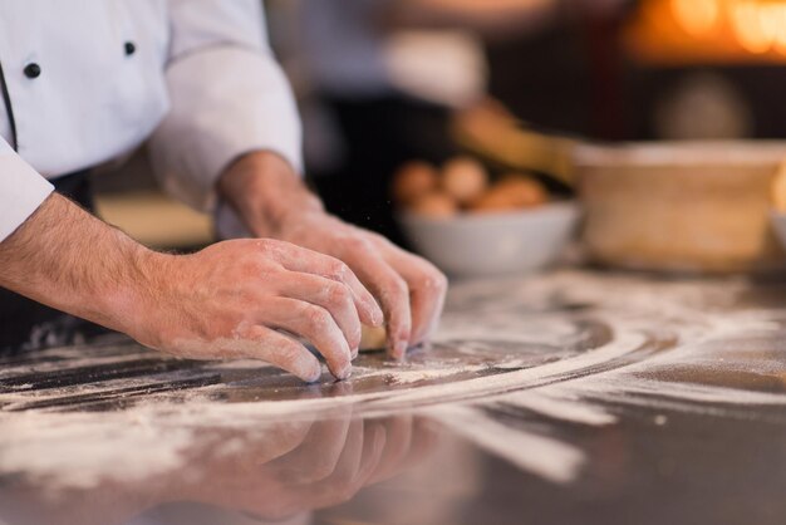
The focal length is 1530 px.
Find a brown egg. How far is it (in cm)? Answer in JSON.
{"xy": [522, 191], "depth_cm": 156.4}
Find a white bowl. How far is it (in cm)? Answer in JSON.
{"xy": [494, 240], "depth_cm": 150.5}
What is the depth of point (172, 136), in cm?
139.3
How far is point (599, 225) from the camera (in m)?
1.54
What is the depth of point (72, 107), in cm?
122.5
